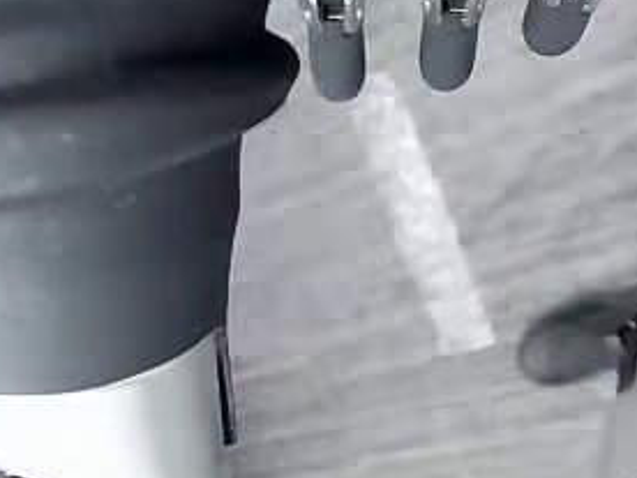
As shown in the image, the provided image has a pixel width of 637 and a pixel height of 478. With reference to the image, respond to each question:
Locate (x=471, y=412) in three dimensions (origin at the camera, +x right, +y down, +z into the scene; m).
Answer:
(0.157, 0.177, 0.703)

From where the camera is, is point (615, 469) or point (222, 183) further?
point (615, 469)

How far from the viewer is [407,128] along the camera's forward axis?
0.655m

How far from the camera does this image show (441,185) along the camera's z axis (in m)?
0.655

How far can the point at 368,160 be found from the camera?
2.232ft

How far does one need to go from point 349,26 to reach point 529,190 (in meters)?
0.492

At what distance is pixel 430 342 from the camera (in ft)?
2.301

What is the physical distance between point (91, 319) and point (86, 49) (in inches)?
0.85

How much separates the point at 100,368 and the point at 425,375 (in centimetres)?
68.0

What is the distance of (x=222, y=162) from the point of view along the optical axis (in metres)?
0.062

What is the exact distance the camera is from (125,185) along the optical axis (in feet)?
0.173

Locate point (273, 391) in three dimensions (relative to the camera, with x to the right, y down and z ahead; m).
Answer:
(-0.053, 0.179, 0.812)

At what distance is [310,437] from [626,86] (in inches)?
19.78

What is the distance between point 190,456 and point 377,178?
616 mm

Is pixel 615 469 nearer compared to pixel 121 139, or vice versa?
pixel 121 139

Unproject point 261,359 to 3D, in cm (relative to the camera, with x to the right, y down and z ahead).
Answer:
(-6.6, 13.9, 80.5)

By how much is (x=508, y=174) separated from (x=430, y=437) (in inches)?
11.61

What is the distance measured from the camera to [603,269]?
0.613 metres

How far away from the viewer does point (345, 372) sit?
2.485 ft

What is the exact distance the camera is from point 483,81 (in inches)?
24.29

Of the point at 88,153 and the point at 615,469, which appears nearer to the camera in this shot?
the point at 88,153
